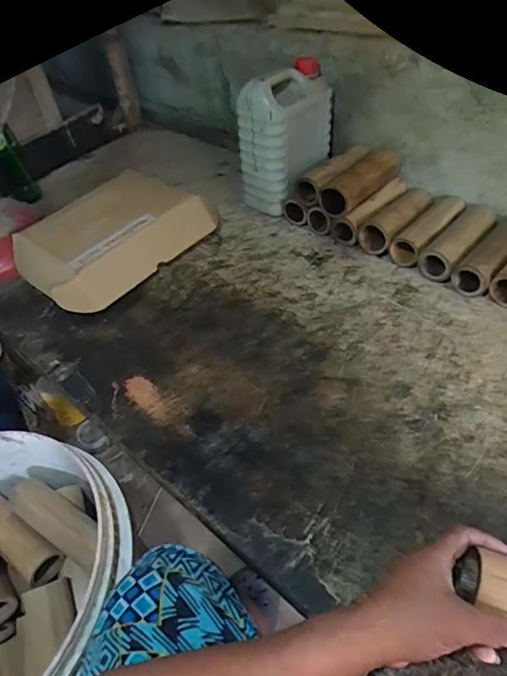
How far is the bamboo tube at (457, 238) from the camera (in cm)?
77.9
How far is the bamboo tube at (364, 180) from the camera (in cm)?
83.4
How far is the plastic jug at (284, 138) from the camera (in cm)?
87.7
